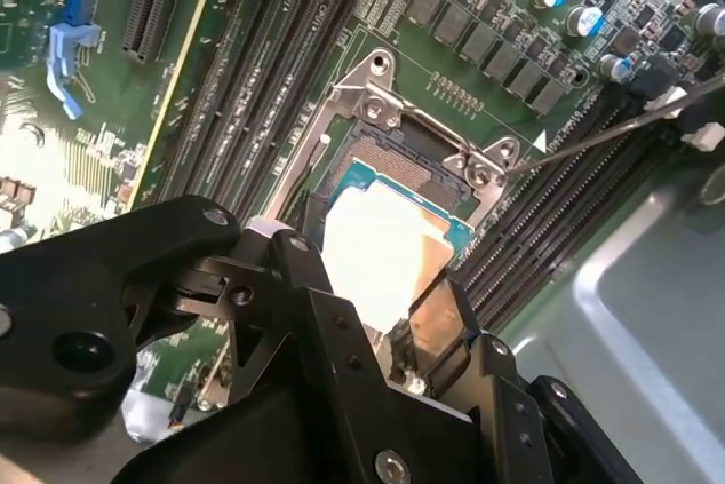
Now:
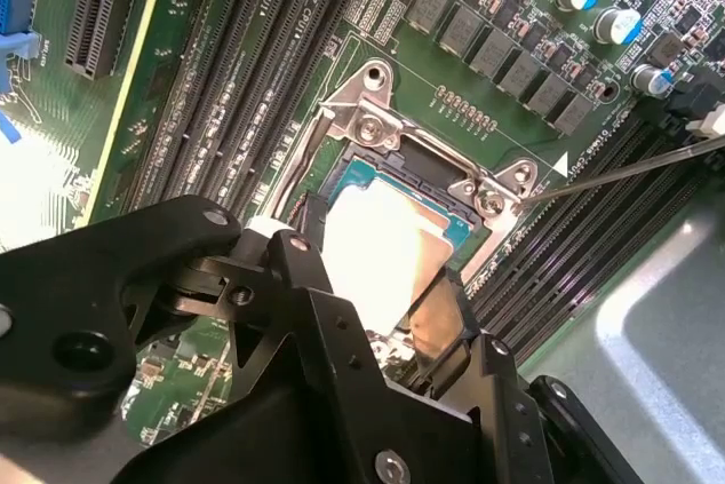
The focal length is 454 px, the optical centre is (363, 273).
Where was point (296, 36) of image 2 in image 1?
[313, 28]
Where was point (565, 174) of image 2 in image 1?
[543, 150]
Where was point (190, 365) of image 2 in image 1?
[212, 324]
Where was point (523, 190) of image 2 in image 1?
[507, 164]
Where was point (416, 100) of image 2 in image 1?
[414, 84]
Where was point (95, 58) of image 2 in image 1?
[147, 46]
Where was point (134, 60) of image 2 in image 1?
[186, 46]
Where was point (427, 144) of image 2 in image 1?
[424, 122]
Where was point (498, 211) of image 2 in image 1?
[485, 181]
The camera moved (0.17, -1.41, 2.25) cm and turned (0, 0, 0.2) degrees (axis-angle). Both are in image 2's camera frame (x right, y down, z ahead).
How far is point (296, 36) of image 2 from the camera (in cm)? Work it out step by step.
Match in image 1: (313, 28)
Lens distortion: small
Without the rotation = (313, 28) rotated by (0, 0, -0.2) degrees = (312, 28)
Parallax in x = 312 - 296 = 16 px
Pixels from centre = 312 - 363 = -51 px
Depth = (focal length * move right - pixels from centre * move ahead) / parallax = (454 * 0.17 - (-51) * 2.25) / 16 = (77.18 - (-114.75)) / 16 = 191.93 / 16 = 12.0 cm
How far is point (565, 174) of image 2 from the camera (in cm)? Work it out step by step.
Match in image 1: (543, 150)
Lens distortion: small
Without the rotation = (543, 150) rotated by (0, 0, -0.2) degrees = (543, 149)
Parallax in y = 149 - 174 = -25 px
Pixels from centre = 149 - 273 = -124 px
Depth = (focal length * move down - pixels from centre * move ahead) / parallax = (454 * (-1.41) - (-124) * 2.25) / (-25) = (-640.14 - (-279)) / (-25) = -361.14 / (-25) = 14.4 cm
